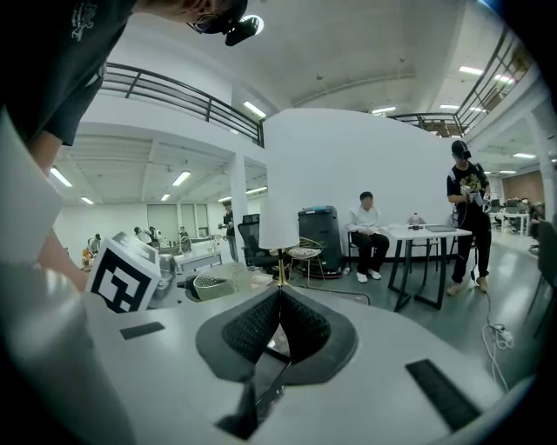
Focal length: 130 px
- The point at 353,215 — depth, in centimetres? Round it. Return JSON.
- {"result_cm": 202}
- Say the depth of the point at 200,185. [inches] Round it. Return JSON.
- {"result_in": 158}
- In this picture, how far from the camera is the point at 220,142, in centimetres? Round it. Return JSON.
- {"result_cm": 209}
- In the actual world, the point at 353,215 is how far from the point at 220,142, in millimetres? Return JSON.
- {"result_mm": 2671}
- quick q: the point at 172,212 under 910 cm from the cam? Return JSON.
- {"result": true}
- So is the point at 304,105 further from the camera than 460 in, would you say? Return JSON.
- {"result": false}
